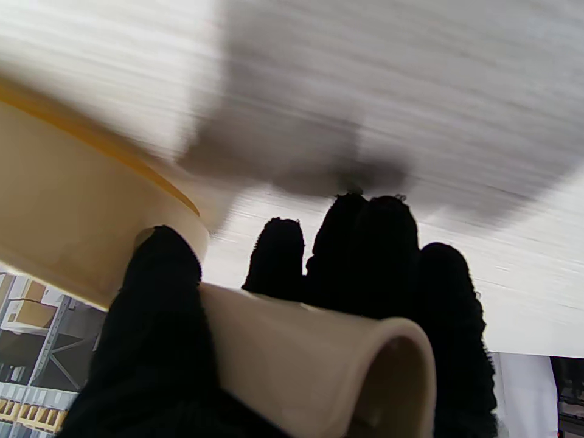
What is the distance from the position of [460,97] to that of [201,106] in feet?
0.219

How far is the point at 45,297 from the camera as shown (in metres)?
0.751

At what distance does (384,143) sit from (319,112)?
0.020 m

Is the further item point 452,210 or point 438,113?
point 452,210

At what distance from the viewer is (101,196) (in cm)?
11.2

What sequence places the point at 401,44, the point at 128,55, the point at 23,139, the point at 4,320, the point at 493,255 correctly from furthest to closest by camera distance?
the point at 4,320 → the point at 493,255 → the point at 23,139 → the point at 128,55 → the point at 401,44

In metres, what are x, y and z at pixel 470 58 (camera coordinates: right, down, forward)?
(0.033, -0.030, 0.060)

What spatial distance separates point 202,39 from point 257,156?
4.5 cm

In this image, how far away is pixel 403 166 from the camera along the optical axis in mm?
99

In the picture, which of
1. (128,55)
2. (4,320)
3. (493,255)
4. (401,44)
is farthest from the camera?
(4,320)

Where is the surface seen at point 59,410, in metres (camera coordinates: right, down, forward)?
(-0.454, 0.376, 0.673)

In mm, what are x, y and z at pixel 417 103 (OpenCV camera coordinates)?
(28, -26, 74)

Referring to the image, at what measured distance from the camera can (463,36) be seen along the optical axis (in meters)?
0.057

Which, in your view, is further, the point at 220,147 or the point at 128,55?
the point at 220,147

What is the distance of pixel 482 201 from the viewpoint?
105 mm

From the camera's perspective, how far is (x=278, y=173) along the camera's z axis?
0.122 metres

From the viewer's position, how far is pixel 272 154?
0.110 m

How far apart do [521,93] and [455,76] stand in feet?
0.046

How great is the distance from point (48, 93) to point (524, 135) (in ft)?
0.441

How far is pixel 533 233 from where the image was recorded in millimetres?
117

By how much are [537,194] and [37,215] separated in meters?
0.150

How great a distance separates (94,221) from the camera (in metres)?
0.112

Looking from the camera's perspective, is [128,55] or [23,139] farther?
[23,139]
